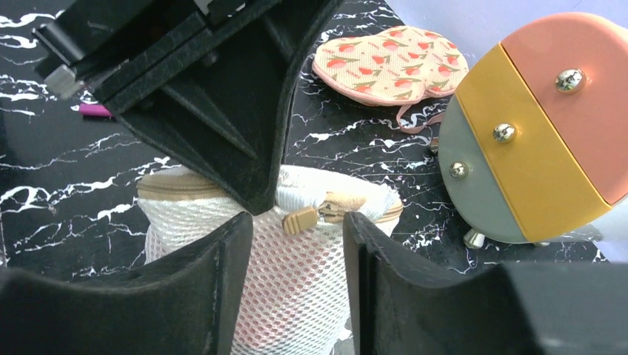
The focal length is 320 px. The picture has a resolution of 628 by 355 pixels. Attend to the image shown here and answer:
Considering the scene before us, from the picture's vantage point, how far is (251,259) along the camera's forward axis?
162mm

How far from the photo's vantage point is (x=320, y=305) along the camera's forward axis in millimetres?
176

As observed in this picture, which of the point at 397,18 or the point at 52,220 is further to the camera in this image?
the point at 397,18

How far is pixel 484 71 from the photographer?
386 mm

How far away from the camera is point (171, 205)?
0.505ft

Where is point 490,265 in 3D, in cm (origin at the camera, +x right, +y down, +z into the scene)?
(23.2, 11.1, 42.0)

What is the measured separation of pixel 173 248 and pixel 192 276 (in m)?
0.10

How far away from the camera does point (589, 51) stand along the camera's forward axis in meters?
0.29

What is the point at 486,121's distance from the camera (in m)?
0.38

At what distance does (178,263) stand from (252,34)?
0.238 ft

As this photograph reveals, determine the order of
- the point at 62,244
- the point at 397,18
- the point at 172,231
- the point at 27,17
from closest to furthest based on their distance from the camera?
the point at 172,231 < the point at 62,244 < the point at 27,17 < the point at 397,18

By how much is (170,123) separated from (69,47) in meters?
0.04

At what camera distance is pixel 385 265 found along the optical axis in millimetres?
81

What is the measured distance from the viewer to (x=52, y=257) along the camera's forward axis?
10.84 inches

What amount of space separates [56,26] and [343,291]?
162mm

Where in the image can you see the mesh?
(274, 296)

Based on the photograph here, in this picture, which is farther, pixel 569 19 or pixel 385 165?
pixel 385 165

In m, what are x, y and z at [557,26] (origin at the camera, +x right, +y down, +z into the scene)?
(0.241, -0.154, 0.315)
